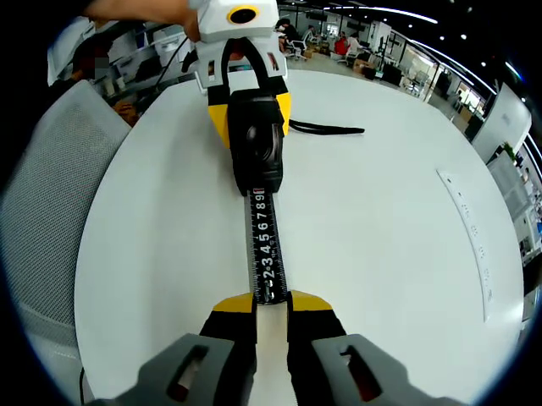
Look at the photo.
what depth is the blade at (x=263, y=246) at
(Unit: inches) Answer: Approximately 5.2in.
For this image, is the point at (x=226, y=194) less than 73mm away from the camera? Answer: no
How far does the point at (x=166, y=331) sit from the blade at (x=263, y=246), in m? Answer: 0.113m or so.
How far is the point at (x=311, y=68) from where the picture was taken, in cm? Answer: Depth: 260.4cm.
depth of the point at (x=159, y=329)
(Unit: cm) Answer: Close to 10.2cm.
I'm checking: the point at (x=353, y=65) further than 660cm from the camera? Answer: no
